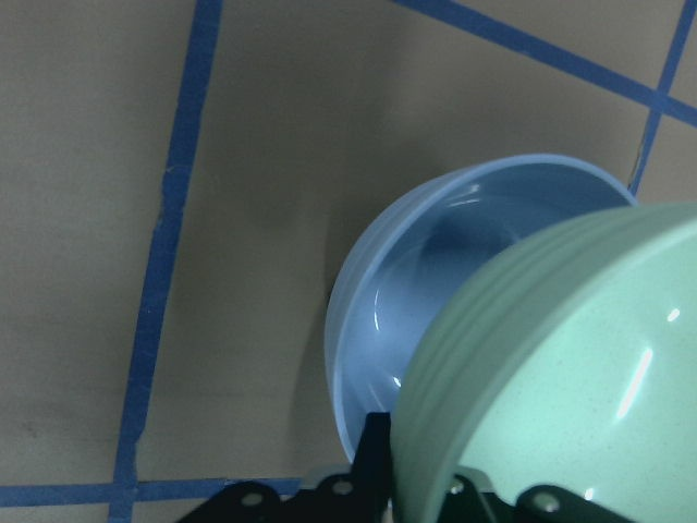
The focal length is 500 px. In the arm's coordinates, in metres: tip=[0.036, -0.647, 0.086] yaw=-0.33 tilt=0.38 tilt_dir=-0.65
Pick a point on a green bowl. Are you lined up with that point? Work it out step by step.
Green bowl: at (566, 371)
Spot straight below the gripper: (312, 345)
Offset right in the image ≈ 0.059 m
Offset up in the image ≈ 0.018 m (measured parallel to the ground, though from here the point appears below the landing spot)
Image right, in the arm's axes = (cos(yaw), sin(yaw)) = (cos(-0.33), sin(-0.33)) = (0.946, -0.324)
Image up, in the arm's axes = (-sin(yaw), cos(yaw)) = (0.324, 0.946)
Move = offset right · image right + offset up · image up = 0.059 · (0.946, -0.324) + 0.018 · (0.324, 0.946) = (0.062, -0.002) m
Target = tip + move = (0.036, -0.647) + (0.062, -0.002) = (0.098, -0.649) m
Length of the move = √(0.062² + (-0.002)²) = 0.062 m
Lined up (within 0.02 m)? 0.062 ≥ 0.02, so no
